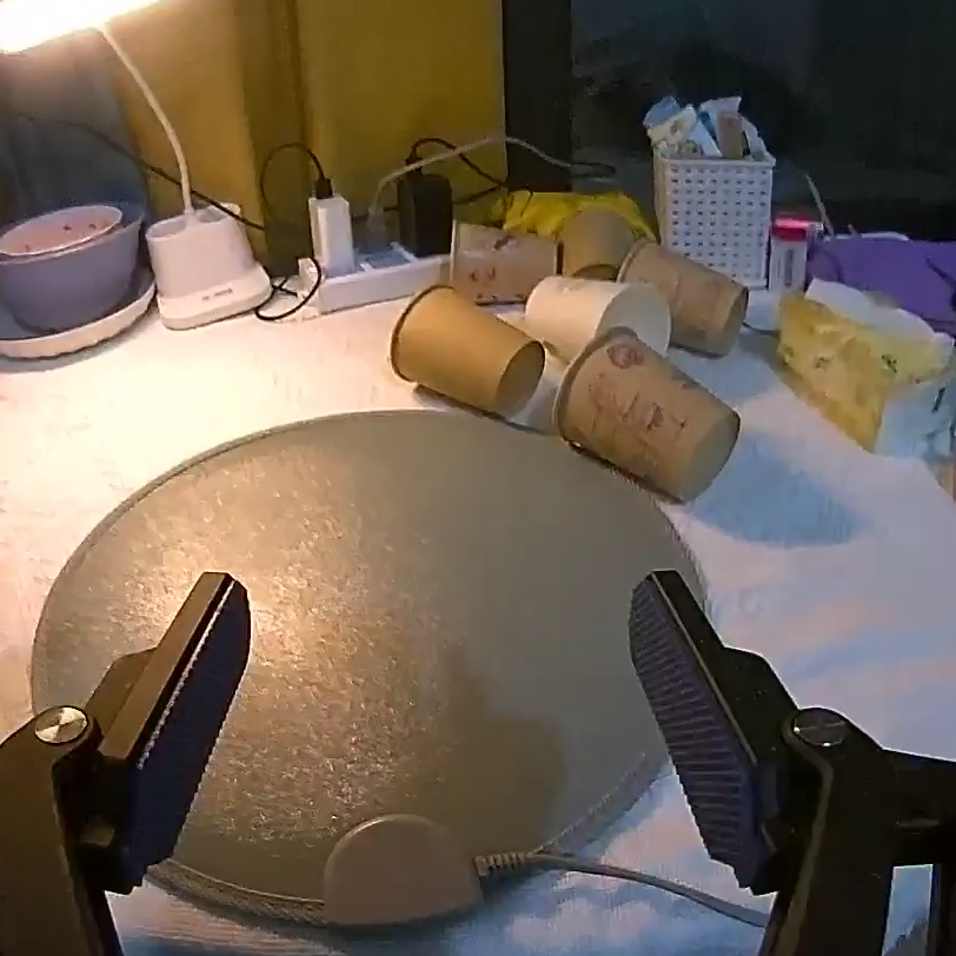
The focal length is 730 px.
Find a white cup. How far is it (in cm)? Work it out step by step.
Position in the image: (569, 309)
Endpoints: (523, 319), (670, 319)
Size in the image = 670 - 523 = 147 px
Physical size ≈ 10.0 cm
Depth = focal length * physical size / size in the image = 730 * 10.0 / 147 = 49.7 cm
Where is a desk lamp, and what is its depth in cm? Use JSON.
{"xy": [210, 277], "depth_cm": 62.3}
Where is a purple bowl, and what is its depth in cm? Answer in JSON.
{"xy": [66, 287], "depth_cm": 54.2}
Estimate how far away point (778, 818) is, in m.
0.06
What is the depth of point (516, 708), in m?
0.26
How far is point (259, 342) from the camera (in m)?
0.56
